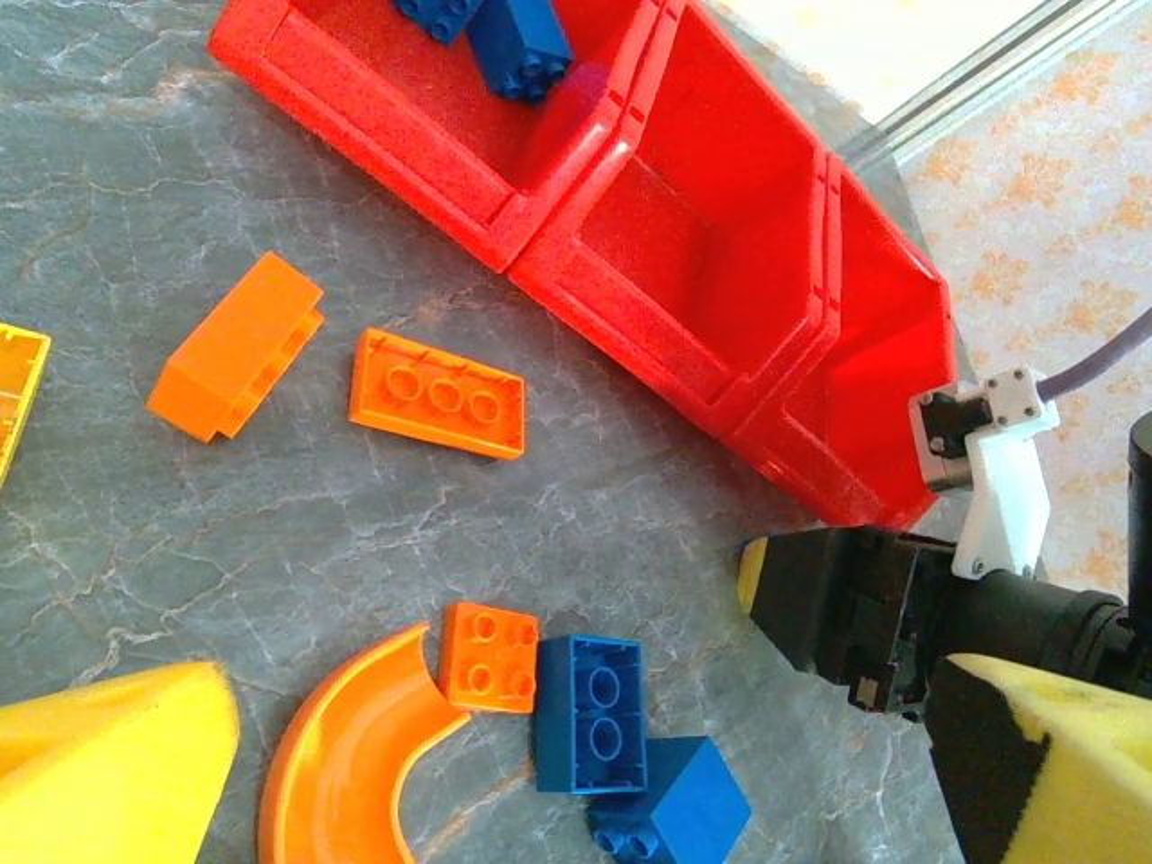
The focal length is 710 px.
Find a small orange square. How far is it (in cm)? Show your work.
Pixel: (488, 654)
Endpoints: (485, 712), (492, 608)
Size in the image = √((492 − 485)² + (712 − 608)²) = 104 px
True size ≈ 3.2 cm
Depth = focal length × true size / size in the image = 710 × 3.2 / 104 = 21.8 cm
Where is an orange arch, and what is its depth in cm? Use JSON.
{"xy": [351, 756], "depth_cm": 18.7}
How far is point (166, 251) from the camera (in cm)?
21.8
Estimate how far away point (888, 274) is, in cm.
42.1
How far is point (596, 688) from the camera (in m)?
0.24
